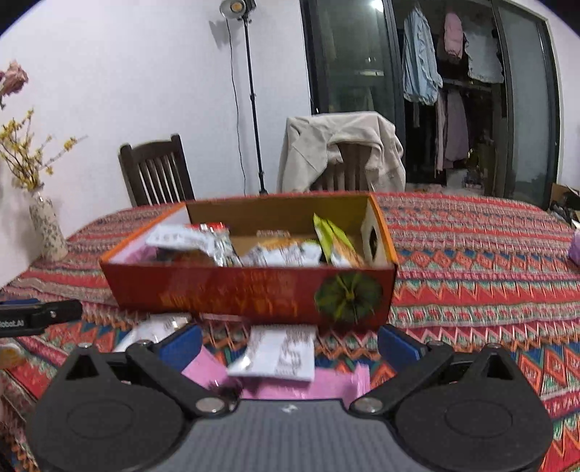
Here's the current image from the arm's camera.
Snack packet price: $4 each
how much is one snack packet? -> $4
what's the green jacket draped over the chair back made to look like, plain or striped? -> It's not green, it's a plain off-white garment
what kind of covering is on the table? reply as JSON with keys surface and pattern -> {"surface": "tablecloth", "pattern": "multicoloured rows of small motifs"}
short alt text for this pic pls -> Open box of packets on a patterned tablecloth
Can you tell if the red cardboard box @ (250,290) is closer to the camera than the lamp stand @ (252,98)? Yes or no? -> yes
